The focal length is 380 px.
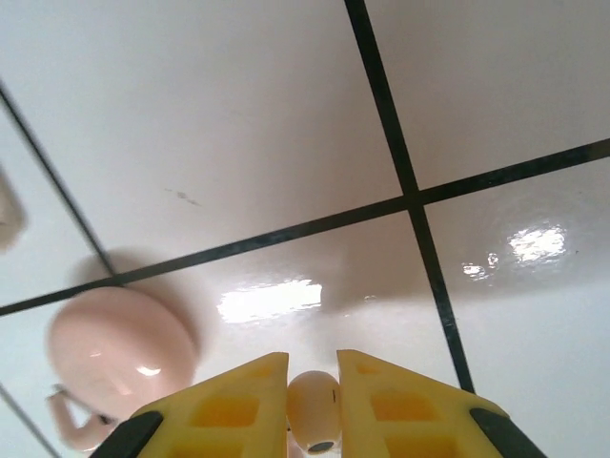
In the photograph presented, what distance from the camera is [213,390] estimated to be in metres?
0.071

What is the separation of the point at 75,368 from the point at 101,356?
0.015 metres

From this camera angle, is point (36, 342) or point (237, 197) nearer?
point (237, 197)

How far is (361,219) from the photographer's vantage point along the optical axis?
0.322ft

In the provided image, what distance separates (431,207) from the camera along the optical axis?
3.65 inches

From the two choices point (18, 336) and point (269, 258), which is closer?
point (269, 258)

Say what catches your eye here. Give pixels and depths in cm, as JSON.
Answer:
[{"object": "pale pink earbud", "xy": [315, 408], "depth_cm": 9.0}]

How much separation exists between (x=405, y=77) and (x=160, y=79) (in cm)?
6.0

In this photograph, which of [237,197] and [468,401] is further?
[237,197]

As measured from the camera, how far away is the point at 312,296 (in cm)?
11.2

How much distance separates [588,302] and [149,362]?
12.2cm

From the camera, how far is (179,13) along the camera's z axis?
3.41 inches

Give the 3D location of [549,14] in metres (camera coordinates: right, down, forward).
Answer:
(0.047, -0.042, 0.072)

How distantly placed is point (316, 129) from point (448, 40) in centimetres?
3.4

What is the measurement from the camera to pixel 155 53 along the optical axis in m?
0.092

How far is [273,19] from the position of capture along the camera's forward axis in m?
0.083

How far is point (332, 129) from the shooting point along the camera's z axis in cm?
9.0

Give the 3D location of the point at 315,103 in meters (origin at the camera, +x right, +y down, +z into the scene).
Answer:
(0.003, -0.030, 0.088)
